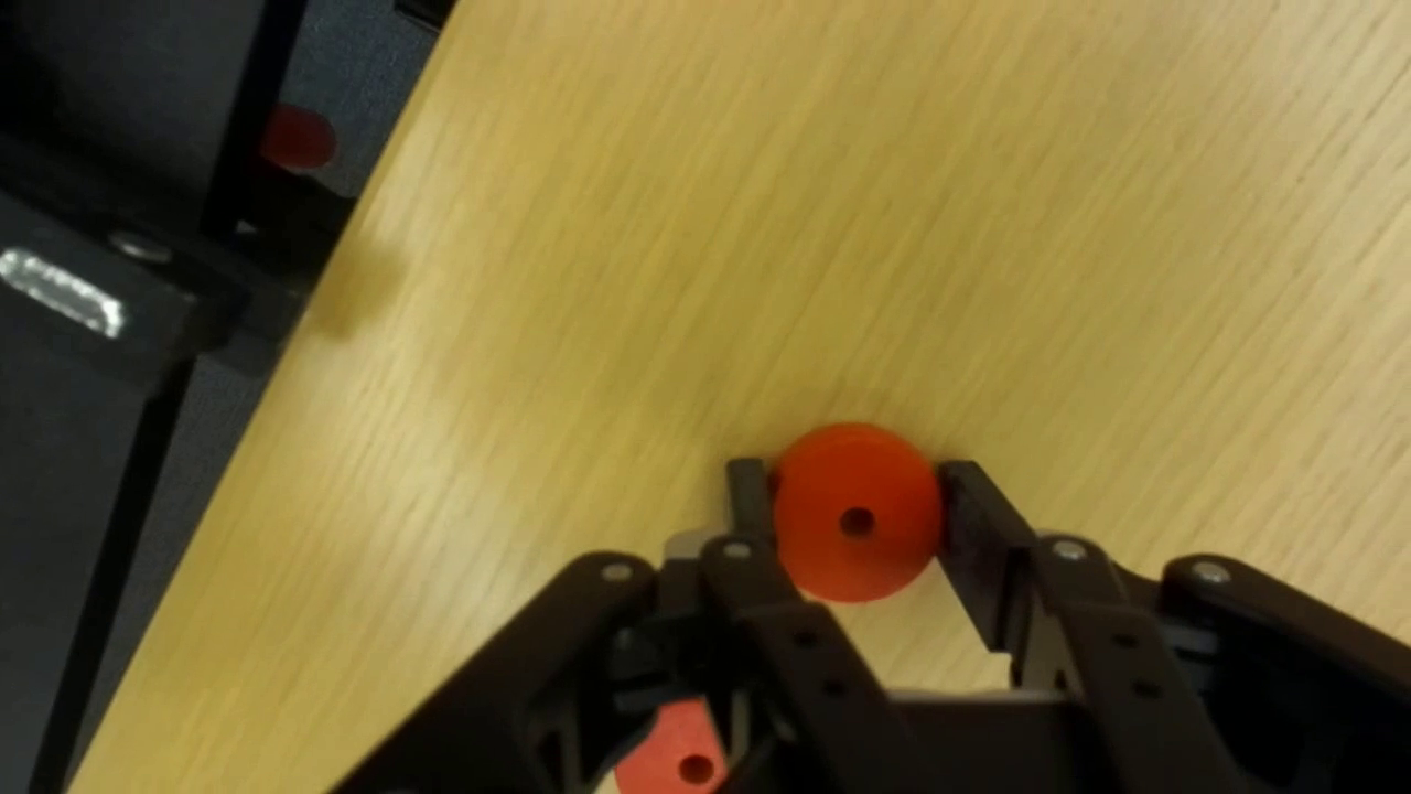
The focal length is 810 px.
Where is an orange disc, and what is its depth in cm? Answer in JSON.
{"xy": [860, 516], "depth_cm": 16.4}
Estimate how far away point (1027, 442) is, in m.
0.17
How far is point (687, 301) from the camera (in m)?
0.16
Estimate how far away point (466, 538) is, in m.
0.17
